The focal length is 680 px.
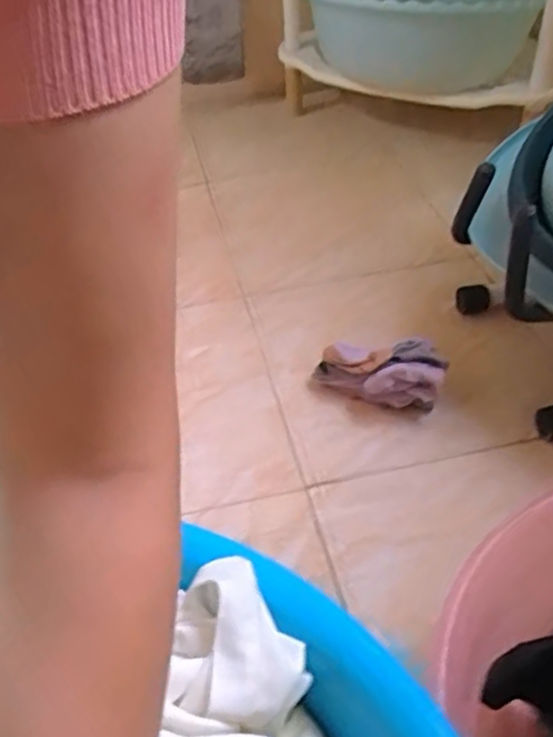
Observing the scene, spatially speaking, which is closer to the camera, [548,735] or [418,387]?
[548,735]

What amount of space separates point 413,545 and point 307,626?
0.804ft

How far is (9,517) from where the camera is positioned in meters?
0.249

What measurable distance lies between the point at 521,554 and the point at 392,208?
558 millimetres

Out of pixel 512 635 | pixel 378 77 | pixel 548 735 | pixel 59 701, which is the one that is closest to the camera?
pixel 59 701

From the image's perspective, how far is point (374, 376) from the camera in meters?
0.652

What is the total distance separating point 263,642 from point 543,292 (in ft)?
1.294

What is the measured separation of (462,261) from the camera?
860 mm

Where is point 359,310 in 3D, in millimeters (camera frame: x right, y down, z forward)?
(104, -72, 853)

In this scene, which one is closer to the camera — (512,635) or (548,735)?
(548,735)

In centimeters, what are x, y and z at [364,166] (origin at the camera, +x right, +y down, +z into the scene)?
(13.5, -30.9, 103.8)

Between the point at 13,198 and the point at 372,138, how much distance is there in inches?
40.13

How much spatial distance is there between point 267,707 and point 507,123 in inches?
36.43

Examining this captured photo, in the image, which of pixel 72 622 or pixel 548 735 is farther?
pixel 548 735

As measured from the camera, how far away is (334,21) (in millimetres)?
1015

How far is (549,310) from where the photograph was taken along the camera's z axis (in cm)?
57.4

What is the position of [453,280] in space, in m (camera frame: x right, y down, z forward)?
(0.214, -0.106, 0.820)

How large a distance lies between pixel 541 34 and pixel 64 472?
3.089ft

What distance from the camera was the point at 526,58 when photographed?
3.105 feet

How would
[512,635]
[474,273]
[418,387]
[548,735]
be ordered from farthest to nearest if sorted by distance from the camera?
[474,273], [418,387], [512,635], [548,735]

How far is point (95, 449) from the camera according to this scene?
0.771 ft

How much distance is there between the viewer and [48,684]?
23.1 cm

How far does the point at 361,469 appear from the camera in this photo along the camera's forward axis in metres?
0.634
